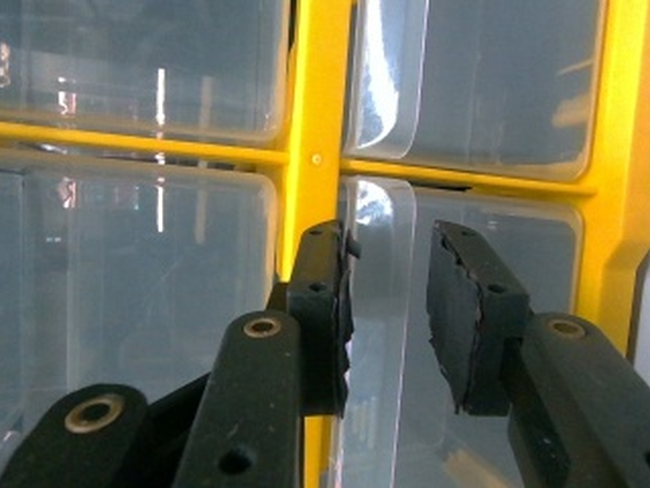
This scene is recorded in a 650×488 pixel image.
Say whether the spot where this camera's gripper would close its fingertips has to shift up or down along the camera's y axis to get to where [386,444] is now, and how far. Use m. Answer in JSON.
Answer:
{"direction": "down", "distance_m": 0.045}

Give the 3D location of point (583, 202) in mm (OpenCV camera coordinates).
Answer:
(80, -13, 132)

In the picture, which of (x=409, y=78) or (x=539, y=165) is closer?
(x=409, y=78)

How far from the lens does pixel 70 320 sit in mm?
88

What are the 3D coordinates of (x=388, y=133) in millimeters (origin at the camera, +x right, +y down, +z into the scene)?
(15, -26, 103)

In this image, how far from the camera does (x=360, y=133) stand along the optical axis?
0.105 meters

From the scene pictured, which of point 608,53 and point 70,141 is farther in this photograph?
point 608,53

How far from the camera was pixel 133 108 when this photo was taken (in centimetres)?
9.7

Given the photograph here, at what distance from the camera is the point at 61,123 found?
90 mm

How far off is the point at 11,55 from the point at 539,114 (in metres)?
0.128

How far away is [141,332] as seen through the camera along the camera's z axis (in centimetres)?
9.2

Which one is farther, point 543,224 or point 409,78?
point 543,224

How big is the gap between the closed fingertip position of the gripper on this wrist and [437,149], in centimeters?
3.6

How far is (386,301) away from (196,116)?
0.194 ft

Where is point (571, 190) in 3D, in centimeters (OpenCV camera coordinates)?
(7.3, -1.6, 12.7)

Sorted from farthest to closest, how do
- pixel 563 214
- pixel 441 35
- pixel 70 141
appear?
pixel 563 214, pixel 441 35, pixel 70 141

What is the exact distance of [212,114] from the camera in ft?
0.331

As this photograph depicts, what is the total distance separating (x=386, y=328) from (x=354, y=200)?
0.029 metres

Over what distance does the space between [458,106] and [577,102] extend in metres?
0.042

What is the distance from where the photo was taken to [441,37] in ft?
0.362

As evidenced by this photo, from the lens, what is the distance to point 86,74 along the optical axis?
0.306 feet

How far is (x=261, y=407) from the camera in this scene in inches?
2.16

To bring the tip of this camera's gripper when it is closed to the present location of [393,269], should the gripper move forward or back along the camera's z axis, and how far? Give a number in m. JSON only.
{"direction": "back", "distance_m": 0.019}

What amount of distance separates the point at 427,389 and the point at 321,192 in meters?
0.053

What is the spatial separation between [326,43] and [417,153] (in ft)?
0.114

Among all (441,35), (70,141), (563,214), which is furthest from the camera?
(563,214)

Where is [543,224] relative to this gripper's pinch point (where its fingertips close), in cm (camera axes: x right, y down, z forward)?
(5.0, -1.3, 1.6)
